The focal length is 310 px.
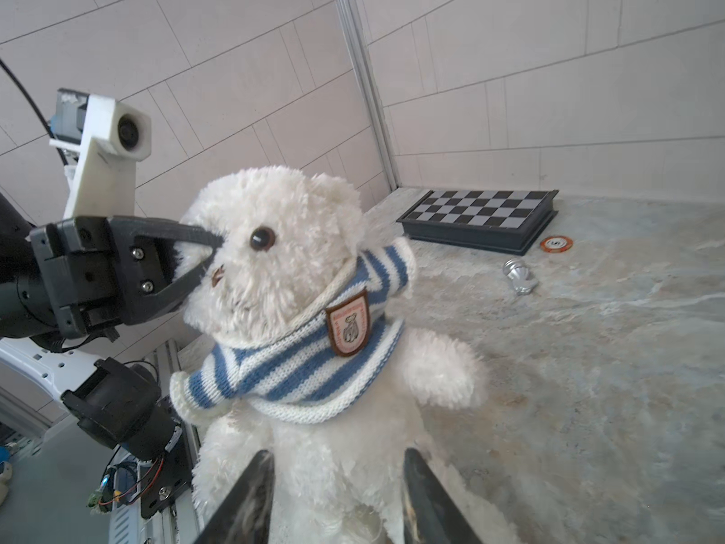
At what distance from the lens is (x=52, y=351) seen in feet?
0.95

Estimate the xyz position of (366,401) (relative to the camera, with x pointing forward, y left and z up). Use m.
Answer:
(0.183, -0.002, -0.075)

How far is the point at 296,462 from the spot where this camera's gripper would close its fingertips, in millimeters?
101

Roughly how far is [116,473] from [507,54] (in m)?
0.89

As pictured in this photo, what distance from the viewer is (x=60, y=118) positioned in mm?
183

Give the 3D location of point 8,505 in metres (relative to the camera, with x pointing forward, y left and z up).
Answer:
(0.429, 0.601, -0.368)

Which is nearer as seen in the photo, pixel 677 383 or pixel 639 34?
pixel 677 383

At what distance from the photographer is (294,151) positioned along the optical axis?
0.77m

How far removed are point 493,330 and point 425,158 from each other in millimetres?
541

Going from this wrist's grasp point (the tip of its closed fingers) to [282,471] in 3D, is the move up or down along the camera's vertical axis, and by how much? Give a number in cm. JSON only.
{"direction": "down", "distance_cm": 5.7}

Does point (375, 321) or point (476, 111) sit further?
point (476, 111)

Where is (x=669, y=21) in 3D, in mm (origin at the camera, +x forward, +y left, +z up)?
(442, -369, 285)

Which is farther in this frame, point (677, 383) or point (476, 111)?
point (476, 111)

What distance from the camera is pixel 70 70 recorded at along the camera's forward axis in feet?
1.66

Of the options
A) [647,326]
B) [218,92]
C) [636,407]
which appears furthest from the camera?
[218,92]

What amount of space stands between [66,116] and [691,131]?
69.0 centimetres

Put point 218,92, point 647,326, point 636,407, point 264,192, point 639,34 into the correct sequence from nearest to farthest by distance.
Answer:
1. point 264,192
2. point 636,407
3. point 647,326
4. point 639,34
5. point 218,92

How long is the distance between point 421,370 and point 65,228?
22.1cm

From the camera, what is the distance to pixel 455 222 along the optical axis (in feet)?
1.89

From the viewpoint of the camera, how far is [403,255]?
0.687 feet

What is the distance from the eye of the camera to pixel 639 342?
34.7cm

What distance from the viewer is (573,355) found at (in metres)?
0.35

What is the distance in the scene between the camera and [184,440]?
0.42 metres

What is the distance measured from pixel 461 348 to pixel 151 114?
70.9cm

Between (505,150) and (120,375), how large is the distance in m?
0.76

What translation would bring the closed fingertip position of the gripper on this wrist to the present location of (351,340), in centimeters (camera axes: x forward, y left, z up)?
(8.8, -0.4, 1.8)

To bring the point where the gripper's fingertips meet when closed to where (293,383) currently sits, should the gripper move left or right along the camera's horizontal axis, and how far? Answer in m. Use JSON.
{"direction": "left", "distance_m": 0.029}
